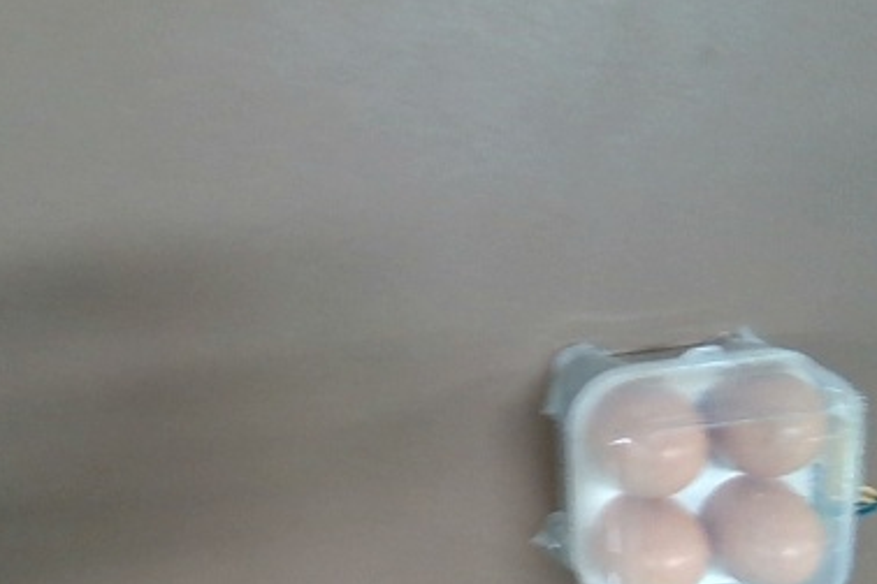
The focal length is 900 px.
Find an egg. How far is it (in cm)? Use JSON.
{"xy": [643, 432], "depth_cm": 32.8}
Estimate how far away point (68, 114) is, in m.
0.332
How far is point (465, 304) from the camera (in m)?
0.362
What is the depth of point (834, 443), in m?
0.329
